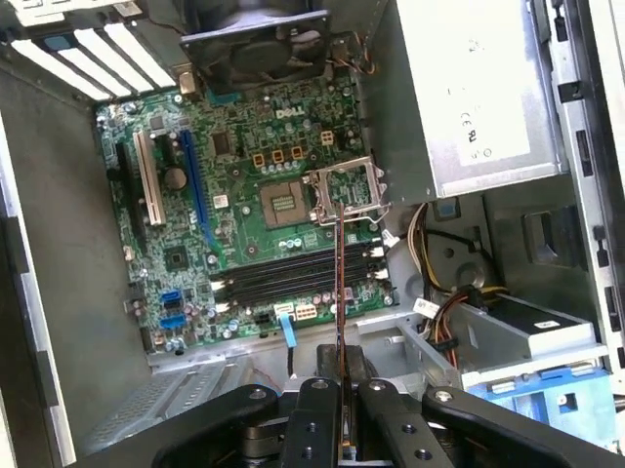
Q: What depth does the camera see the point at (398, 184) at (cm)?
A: It's roughly 30.7 centimeters from the lens.
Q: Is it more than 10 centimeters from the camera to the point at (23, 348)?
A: yes
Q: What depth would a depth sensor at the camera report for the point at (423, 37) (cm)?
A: It's about 22.5 centimeters away.
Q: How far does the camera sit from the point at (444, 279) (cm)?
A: It's 38.2 centimeters away.
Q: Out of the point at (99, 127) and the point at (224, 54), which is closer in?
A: The point at (224, 54) is nearer.
